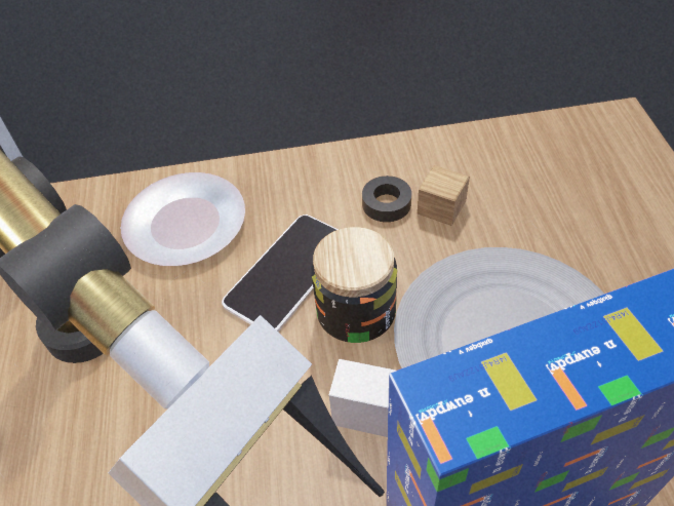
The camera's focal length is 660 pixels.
(1) is the camera less than 100 cm away from the jar at x=355, y=284
Solution: yep
(2) Determine the distance from the jar at x=355, y=284 to the block at x=442, y=195. Give it in cm. Number only.
Solution: 19.8
(3) Give me the range from the camera to the block at x=442, y=195. Give it in cm. Number only.
Solution: 76.5
(4) how far away is the plate at x=183, y=219 from the camera in this shot
Give it in cm. Number only.
Solution: 81.9
(5) Which is the more faraway one, the point at x=330, y=139 or the phone at x=279, y=276?
Solution: point at x=330, y=139
